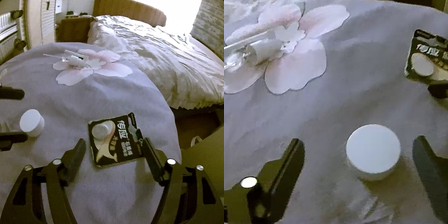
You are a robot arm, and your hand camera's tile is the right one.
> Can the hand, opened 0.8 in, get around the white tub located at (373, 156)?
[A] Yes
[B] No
[B]
